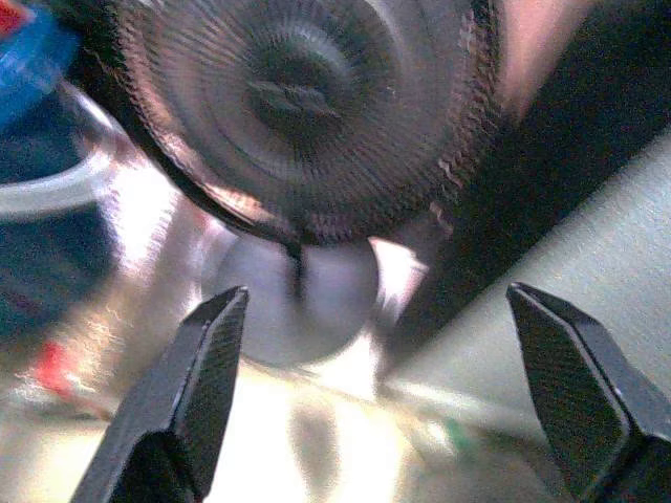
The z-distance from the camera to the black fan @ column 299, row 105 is 37.9 centimetres.
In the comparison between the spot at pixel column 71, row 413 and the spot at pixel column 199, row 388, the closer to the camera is the spot at pixel column 199, row 388.
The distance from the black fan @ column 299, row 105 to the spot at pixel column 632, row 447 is 35.8 centimetres.
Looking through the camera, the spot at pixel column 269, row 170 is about 44.9 centimetres away.
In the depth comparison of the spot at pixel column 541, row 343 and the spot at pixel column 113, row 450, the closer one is the spot at pixel column 113, row 450.
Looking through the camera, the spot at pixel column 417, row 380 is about 59.2 centimetres away.
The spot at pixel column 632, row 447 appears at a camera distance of 6.7 centimetres.
